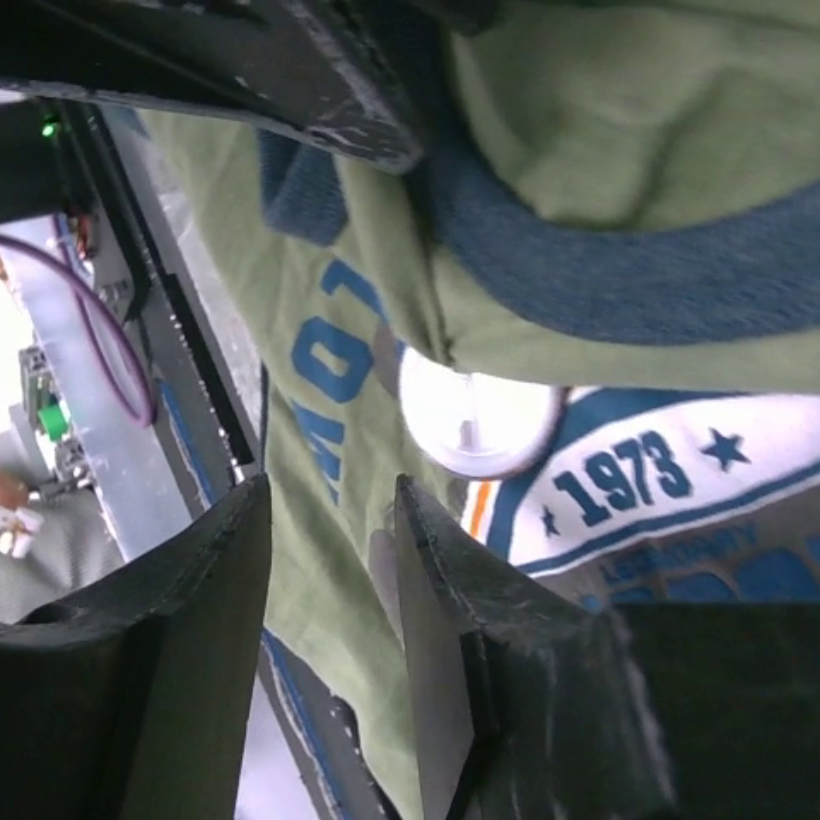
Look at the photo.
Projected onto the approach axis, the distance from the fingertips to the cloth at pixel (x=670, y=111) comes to 1.6 centimeters.
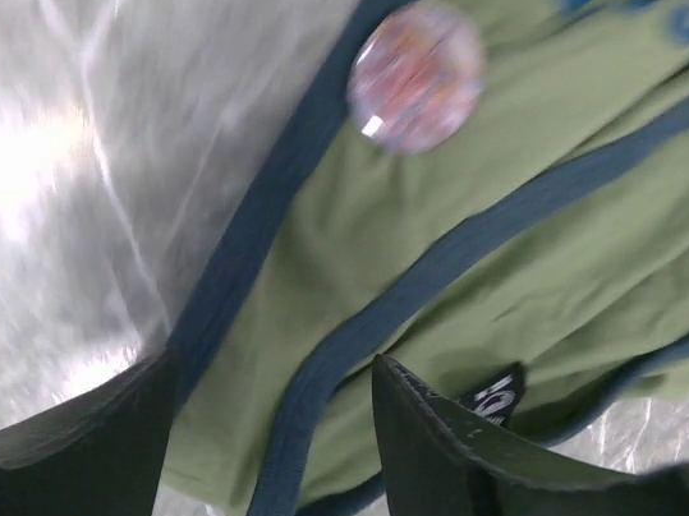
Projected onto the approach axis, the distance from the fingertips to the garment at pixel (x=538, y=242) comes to 7.0 centimeters.
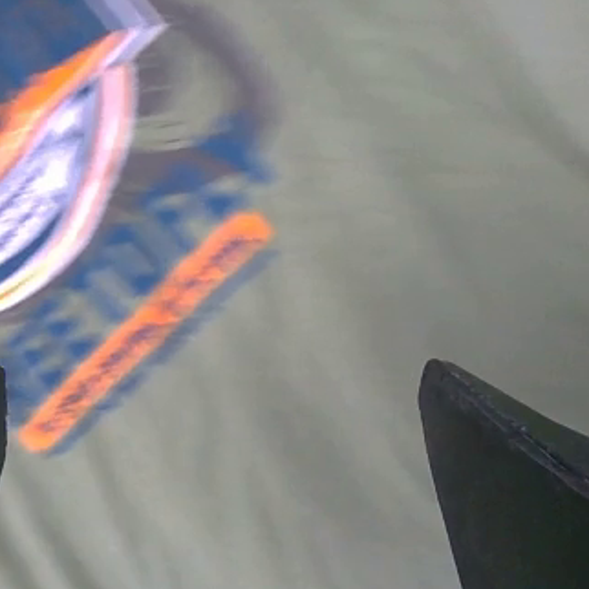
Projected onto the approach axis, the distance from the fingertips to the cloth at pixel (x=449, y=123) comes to 11.6 centimeters.
